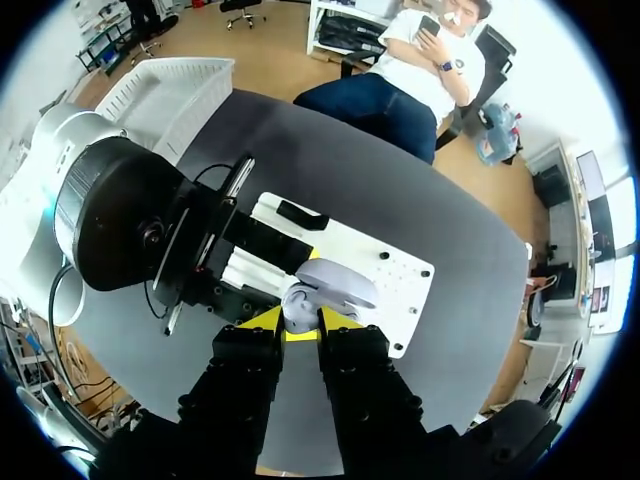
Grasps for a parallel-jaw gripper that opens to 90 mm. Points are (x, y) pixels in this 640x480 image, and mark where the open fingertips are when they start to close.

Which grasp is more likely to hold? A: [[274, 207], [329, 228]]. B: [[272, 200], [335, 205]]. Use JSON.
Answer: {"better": "A", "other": "slips"}

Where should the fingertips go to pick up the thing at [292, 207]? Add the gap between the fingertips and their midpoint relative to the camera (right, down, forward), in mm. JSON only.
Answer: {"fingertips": [[294, 233], [307, 206]], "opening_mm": 42, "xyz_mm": [-10, -19, 289]}

